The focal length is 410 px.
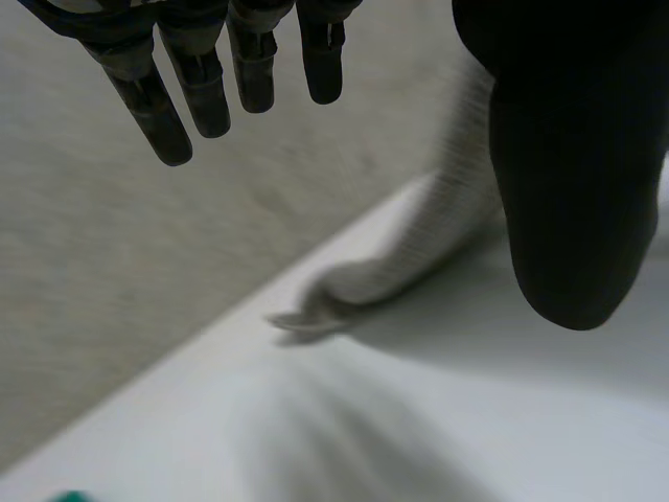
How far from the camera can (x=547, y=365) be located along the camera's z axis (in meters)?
0.240

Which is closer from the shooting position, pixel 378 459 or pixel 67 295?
pixel 378 459

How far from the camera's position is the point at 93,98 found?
499mm

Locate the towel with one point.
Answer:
(418, 251)

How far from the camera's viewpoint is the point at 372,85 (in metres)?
0.679

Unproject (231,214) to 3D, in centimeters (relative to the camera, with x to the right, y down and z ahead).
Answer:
(-14.9, -5.7, 59.0)

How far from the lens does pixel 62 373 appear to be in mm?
504

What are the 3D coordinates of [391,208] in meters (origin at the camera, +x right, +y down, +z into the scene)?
(0.089, -0.073, 0.654)

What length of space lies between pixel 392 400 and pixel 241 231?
39.1cm

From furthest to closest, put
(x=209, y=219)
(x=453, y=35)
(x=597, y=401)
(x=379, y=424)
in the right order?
(x=453, y=35), (x=209, y=219), (x=379, y=424), (x=597, y=401)

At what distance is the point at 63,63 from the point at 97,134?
8.6cm

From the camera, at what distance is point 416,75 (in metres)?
0.719

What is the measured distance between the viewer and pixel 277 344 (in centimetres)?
42.4

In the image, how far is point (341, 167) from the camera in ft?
2.184

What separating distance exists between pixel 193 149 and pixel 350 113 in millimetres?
257

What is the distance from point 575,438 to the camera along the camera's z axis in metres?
0.197

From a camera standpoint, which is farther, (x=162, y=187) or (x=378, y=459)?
(x=162, y=187)

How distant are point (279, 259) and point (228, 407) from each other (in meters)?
0.295
